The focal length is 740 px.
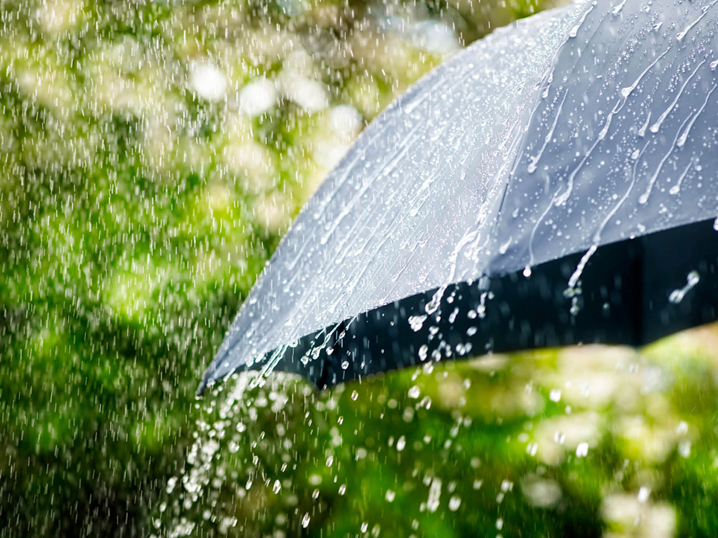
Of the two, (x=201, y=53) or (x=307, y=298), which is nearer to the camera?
(x=307, y=298)

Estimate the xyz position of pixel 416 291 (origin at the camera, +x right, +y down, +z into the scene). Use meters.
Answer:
(0.08, 0.03, 0.99)

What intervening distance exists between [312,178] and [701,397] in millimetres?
2255

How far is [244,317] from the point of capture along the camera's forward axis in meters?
1.58

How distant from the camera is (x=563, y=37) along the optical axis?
1240 mm

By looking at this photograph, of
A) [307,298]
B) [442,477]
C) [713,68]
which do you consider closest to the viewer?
[713,68]

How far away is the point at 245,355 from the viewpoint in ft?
4.51

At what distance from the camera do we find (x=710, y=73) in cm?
108

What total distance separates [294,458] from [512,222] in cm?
303

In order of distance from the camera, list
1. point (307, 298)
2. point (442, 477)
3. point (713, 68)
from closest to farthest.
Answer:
point (713, 68) → point (307, 298) → point (442, 477)

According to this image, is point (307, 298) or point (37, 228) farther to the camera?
point (37, 228)

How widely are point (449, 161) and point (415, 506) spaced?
2.64m

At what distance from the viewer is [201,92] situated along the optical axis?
404 cm

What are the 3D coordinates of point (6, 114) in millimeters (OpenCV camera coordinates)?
(-1847, -810, 3948)

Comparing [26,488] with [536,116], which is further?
[26,488]

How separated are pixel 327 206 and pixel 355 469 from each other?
2.26m

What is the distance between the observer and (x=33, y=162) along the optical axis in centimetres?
390

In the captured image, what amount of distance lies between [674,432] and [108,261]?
2854 millimetres

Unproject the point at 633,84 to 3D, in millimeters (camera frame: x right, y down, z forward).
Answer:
(413, -278, 1112)

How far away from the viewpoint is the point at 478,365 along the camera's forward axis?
3645mm

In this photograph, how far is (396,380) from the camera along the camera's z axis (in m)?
3.67

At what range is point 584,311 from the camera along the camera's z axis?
197cm

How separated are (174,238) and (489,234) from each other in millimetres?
2926
